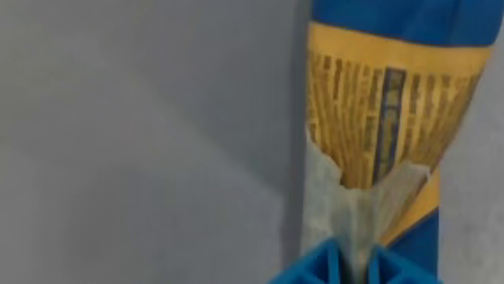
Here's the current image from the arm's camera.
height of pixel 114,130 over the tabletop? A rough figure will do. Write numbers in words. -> Zero centimetres
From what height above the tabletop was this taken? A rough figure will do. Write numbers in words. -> Twenty-one centimetres
